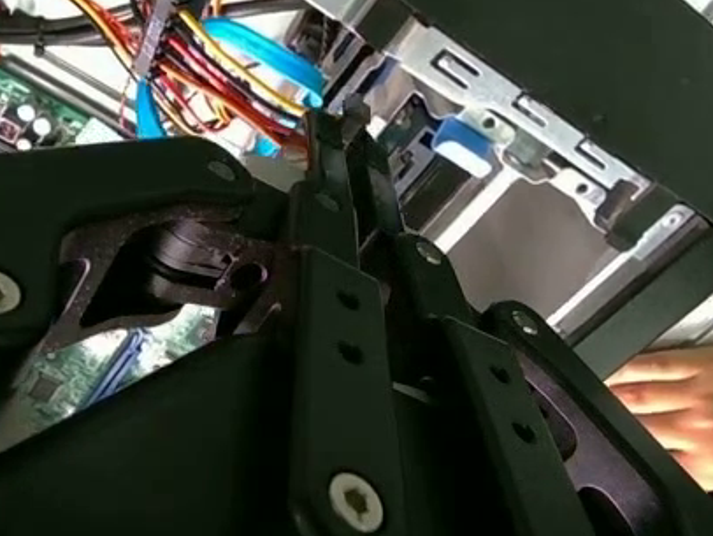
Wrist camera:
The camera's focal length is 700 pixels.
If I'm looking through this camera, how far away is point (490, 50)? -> ~0.162 m
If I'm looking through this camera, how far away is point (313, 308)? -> ~0.089 m
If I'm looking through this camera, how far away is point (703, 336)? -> ~0.468 m
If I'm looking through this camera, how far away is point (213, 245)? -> ~0.112 m
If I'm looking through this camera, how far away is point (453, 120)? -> ~0.191 m
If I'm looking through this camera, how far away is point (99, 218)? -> ~0.088 m
